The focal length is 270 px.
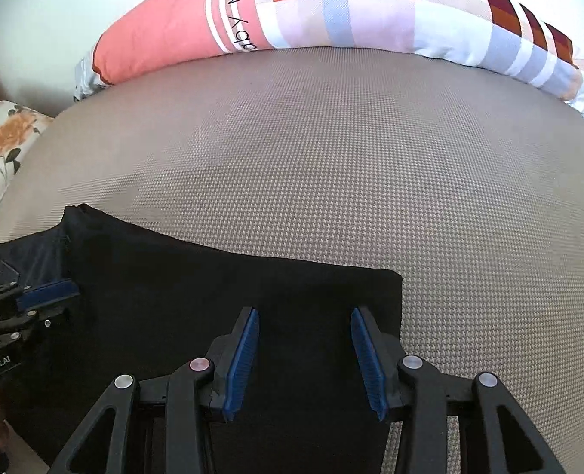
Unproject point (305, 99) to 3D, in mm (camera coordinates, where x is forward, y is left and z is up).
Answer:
(240, -12, 137)

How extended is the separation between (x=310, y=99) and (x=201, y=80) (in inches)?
6.64

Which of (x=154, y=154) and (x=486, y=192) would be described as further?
(x=154, y=154)

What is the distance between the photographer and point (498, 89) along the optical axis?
227 mm

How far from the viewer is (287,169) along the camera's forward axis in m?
0.20

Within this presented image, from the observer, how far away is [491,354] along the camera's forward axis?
0.12 metres

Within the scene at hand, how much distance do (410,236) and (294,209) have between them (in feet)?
0.26

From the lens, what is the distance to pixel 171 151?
0.775 feet

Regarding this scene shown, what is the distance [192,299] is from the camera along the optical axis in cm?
15.9

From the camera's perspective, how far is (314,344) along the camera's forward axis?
0.14 m

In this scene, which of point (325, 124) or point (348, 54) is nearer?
point (325, 124)

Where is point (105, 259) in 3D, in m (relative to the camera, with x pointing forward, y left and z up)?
(0.181, 0.155, -0.017)

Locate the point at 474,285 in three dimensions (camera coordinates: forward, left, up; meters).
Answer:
(0.139, -0.116, -0.030)

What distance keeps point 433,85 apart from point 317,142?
6.64 inches

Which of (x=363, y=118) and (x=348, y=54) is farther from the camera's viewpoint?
(x=348, y=54)

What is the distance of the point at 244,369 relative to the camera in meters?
0.09

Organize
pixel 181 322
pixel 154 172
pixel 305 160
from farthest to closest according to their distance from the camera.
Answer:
1. pixel 154 172
2. pixel 305 160
3. pixel 181 322

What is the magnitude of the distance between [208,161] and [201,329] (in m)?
0.14

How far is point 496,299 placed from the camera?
0.13 meters

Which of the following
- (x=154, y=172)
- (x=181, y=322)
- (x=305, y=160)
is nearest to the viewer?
(x=181, y=322)

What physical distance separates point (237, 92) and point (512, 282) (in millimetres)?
317

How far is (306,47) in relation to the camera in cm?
29.7

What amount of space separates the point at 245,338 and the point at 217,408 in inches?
1.50
